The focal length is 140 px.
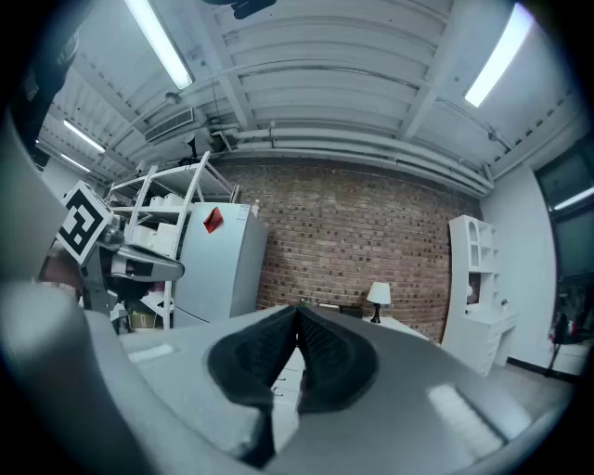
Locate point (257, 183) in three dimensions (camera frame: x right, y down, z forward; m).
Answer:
(-0.517, -0.720, 1.761)

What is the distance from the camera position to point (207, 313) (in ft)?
2.69

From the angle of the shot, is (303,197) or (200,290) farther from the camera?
(303,197)

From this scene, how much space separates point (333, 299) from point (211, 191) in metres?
1.93

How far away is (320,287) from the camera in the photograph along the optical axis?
1.39 m

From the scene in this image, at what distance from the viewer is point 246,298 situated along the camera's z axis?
1.09 meters

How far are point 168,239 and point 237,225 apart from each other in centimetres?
68.6

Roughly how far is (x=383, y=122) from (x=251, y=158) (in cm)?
190.0

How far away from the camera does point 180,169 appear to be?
1106 millimetres

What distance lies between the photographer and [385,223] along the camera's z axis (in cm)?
148.0

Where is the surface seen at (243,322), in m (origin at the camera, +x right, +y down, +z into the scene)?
(-0.032, 0.051, 0.075)

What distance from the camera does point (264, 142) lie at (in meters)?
1.57

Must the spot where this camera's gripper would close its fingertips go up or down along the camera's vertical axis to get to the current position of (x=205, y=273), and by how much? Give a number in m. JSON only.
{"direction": "down", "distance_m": 0.201}

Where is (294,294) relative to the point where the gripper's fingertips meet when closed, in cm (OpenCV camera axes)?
(-1.3, 53.9, 129.4)

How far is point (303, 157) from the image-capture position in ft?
5.88

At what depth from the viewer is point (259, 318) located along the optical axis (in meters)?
0.08

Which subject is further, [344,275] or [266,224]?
[266,224]

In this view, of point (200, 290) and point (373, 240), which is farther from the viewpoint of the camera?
point (373, 240)

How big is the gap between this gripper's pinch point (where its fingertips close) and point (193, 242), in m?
1.15

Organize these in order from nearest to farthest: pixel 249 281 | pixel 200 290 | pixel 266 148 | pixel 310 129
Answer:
pixel 200 290 < pixel 249 281 < pixel 310 129 < pixel 266 148

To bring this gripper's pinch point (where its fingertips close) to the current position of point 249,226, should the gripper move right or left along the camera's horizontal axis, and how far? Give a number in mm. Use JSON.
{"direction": "left", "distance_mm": 340}

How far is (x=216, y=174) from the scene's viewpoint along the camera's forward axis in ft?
4.65

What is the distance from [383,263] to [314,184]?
4.050ft

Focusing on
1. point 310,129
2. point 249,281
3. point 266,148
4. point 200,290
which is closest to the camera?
point 200,290

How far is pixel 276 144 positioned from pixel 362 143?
105.9 cm

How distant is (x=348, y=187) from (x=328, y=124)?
0.94 meters

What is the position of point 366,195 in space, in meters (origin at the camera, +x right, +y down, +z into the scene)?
(0.846, -0.515, 1.578)
